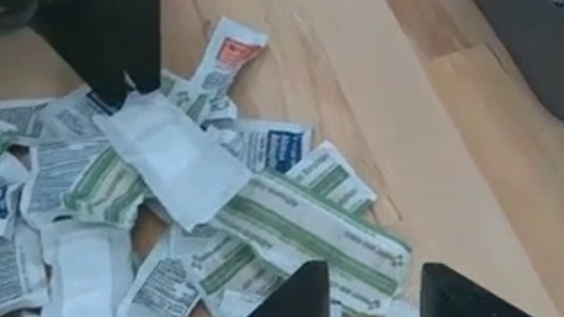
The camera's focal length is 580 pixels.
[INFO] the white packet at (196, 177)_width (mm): 32
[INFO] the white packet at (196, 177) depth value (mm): 245
